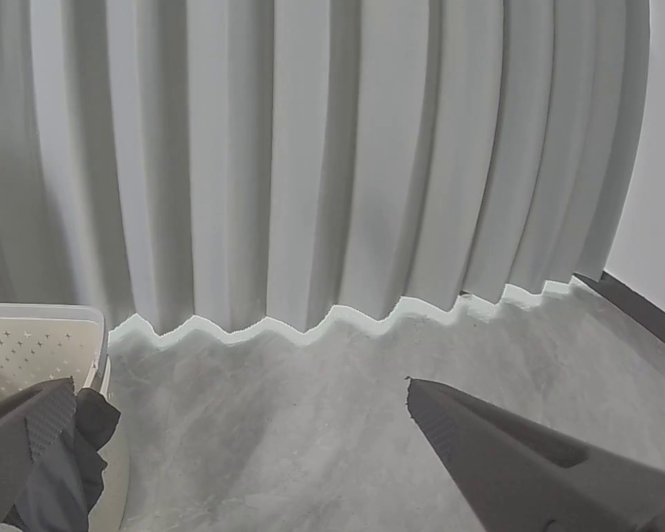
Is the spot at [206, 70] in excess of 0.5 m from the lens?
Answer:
Yes
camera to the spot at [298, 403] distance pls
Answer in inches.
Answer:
33.0 in
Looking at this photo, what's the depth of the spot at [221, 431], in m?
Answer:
0.729 m
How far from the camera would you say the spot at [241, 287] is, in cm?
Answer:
94.2 cm
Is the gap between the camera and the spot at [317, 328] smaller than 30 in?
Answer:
No
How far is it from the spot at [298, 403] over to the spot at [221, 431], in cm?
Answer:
19.2 cm
